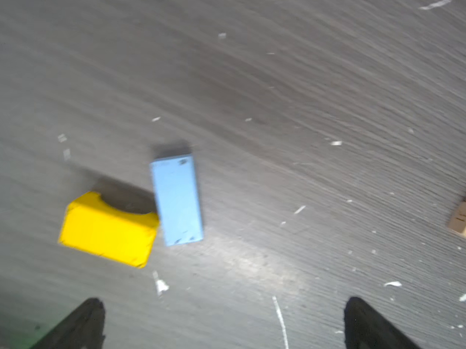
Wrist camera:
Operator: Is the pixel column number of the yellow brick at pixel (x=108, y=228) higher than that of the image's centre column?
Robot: No.
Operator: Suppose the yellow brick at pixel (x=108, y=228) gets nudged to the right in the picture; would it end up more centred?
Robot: Yes.
